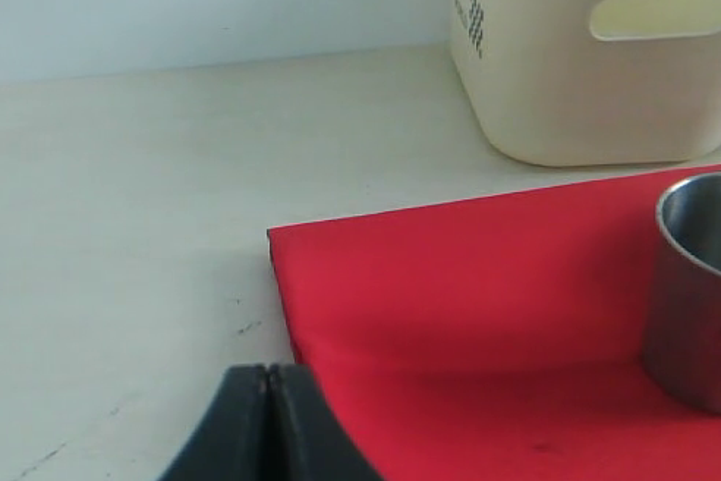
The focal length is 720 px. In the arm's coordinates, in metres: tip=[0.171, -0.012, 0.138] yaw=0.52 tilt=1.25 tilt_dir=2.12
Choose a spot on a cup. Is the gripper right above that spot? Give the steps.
Cup: at (688, 354)
Where the gripper would land: below the image
Gap right in the image ≈ 0.161 m
Gap up in the image ≈ 0.126 m
Image right, in the arm's axes = (cos(yaw), sin(yaw)) = (cos(0.52), sin(0.52)) = (0.868, 0.497)
Image up, in the arm's axes = (-sin(yaw), cos(yaw)) = (-0.497, 0.868)
Move = gap right × image right + gap up × image up = 0.161 × (0.868, 0.497) + 0.126 × (-0.497, 0.868) = (0.077, 0.189) m
Target = tip + move = (0.171, -0.012) + (0.077, 0.189) = (0.248, 0.177) m
Distance to move = √(0.077² + 0.189²) = 0.204 m
Lined up (within 0.02 m)? 0.204 ≥ 0.02, so no
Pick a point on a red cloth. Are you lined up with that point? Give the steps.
Red cloth: at (466, 332)
Where the gripper would land: below the image
Gap right in the image ≈ 0.084 m
Gap up in the image ≈ 0.166 m
Image right, in the arm's axes = (cos(yaw), sin(yaw)) = (cos(0.52), sin(0.52)) = (0.868, 0.497)
Image up, in the arm's axes = (-sin(yaw), cos(yaw)) = (-0.497, 0.868)
Move = gap right × image right + gap up × image up = 0.084 × (0.868, 0.497) + 0.166 × (-0.497, 0.868) = (-0.010, 0.186) m
Target = tip + move = (0.171, -0.012) + (-0.010, 0.186) = (0.161, 0.174) m
Distance to move = √((-0.010)² + 0.186²) = 0.186 m
Lined up (within 0.02 m)? 0.186 ≥ 0.02, so no
